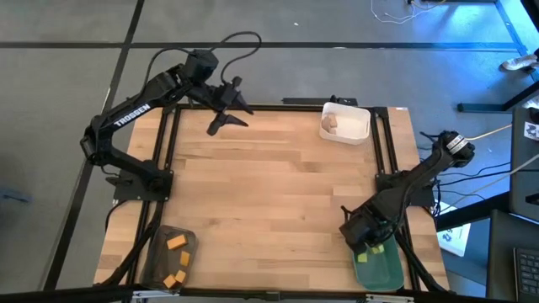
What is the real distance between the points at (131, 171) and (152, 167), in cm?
7.8
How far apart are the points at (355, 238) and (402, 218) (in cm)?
20.2
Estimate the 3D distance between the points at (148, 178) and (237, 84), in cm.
44.7
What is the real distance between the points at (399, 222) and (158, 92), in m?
0.769
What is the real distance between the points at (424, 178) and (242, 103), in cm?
51.7
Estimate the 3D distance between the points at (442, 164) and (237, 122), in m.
0.533
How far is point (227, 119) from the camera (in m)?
0.730
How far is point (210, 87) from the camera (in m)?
0.723
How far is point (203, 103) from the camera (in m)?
0.730
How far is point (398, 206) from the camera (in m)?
0.670
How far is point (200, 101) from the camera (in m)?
0.727
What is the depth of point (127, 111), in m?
0.643
